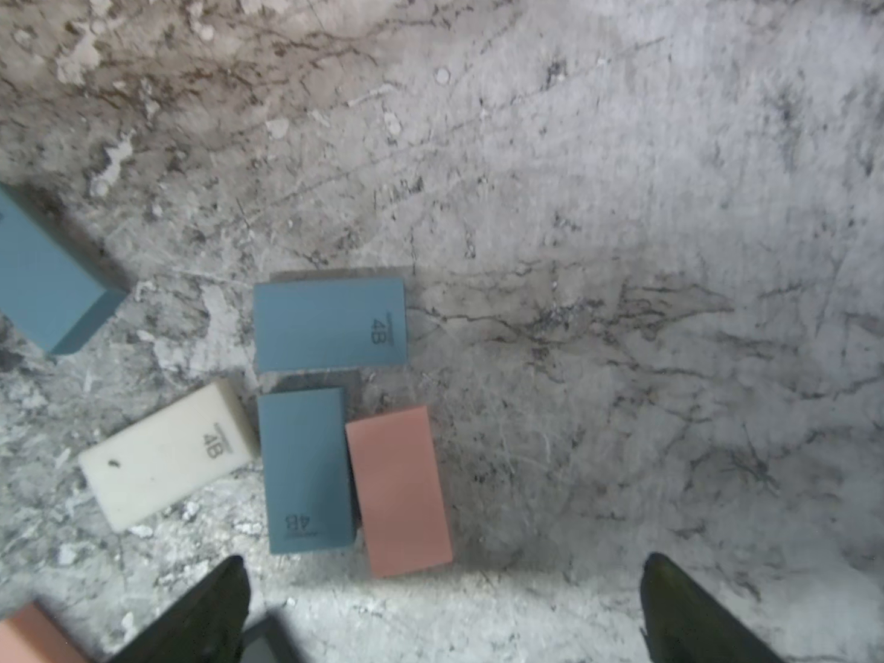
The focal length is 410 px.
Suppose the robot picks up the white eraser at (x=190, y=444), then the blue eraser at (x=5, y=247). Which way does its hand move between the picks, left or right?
Left.
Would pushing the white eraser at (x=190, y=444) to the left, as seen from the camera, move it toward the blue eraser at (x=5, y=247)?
Yes.
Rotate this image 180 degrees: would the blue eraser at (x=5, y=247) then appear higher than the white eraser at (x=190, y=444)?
No.
